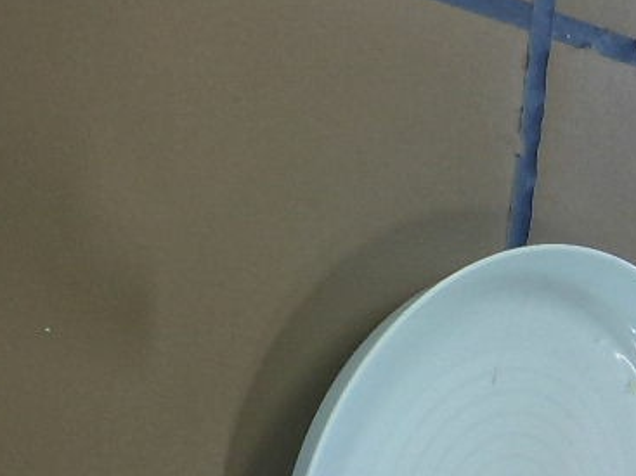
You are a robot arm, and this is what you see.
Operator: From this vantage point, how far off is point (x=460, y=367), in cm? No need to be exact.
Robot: 26 centimeters, roughly.
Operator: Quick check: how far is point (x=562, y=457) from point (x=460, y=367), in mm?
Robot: 57 millimeters
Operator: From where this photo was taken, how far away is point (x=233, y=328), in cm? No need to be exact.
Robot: Roughly 23 centimeters from the viewpoint.
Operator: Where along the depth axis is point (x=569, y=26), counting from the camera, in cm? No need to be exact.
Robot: It's roughly 29 centimeters from the lens.
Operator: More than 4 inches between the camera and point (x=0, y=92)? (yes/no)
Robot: Yes
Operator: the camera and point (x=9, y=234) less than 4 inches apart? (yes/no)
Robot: No
